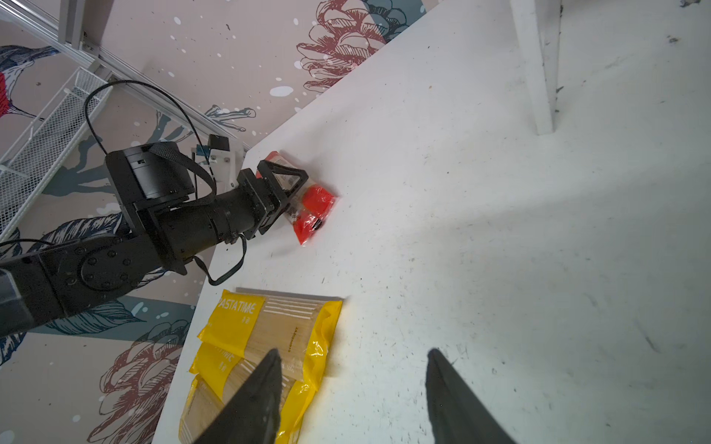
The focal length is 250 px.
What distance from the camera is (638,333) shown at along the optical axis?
15.2cm

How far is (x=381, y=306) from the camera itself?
273mm

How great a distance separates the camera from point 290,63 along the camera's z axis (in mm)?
574

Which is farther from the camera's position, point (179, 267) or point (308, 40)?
point (308, 40)

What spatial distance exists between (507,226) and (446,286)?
7.4 centimetres

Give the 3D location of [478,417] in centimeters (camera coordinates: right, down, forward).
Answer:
(3.1, 4.7, 6.3)

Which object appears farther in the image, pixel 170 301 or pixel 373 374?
pixel 170 301

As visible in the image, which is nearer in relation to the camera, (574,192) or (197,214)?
(574,192)

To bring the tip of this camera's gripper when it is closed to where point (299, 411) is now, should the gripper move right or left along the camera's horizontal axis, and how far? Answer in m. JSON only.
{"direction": "left", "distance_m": 0.059}

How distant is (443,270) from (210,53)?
669 mm

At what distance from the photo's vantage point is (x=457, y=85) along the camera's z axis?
0.320 meters

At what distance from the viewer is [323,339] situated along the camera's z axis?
0.285 m

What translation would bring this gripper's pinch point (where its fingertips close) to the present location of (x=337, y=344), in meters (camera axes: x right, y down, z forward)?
(-0.018, 0.087, 0.197)

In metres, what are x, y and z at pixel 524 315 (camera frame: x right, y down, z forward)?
(0.130, 0.070, 0.190)

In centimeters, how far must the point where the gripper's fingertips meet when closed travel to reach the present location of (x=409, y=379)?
16.6

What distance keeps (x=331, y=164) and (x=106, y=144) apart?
561 millimetres

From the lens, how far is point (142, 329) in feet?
1.855

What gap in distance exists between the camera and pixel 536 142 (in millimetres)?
231

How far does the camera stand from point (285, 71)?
1.941 feet

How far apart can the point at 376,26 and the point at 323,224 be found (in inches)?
15.19

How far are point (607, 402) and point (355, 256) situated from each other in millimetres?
238

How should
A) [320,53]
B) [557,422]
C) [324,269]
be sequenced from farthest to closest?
1. [320,53]
2. [324,269]
3. [557,422]

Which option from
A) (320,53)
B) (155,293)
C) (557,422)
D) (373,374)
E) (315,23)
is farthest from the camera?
(155,293)

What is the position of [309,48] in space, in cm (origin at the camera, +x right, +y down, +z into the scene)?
(-9.7, -34.5, 54.2)

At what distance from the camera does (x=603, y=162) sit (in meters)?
0.193

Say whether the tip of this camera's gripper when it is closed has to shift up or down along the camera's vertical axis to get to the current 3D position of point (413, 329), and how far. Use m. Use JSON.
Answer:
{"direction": "down", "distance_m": 0.050}

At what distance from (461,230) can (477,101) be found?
15.2 centimetres
